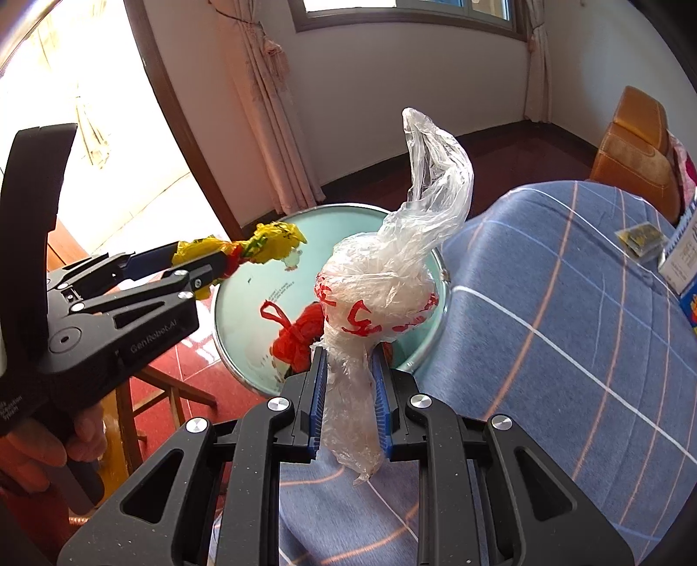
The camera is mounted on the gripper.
1. Which is closer to the camera if you compare the point at pixel (159,379) and point (341,145)?
the point at pixel (159,379)
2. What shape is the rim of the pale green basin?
The rim of the basin is round.
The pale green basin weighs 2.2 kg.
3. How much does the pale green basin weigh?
The pale green basin weighs 2.2 kg.
4. Give me the direct distance from the blue checked cloth at pixel (566,327) to the basin at pixel (244,305).
around 31.3 centimetres
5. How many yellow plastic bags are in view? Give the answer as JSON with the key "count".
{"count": 1}
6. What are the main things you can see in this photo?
There are two black grippers, a clear plastic bag, a yellow bag, a red bag, a round basin, a blue checked cloth, curtains, a window and a brown leather-like seat.
7. Please tell me the depth of the basin at pixel (244,305) as seen from the camera.
around 28.3 centimetres
8. Is the red plastic bag at pixel (301,335) less than 20 centimetres away from where the picture was taken?
nope
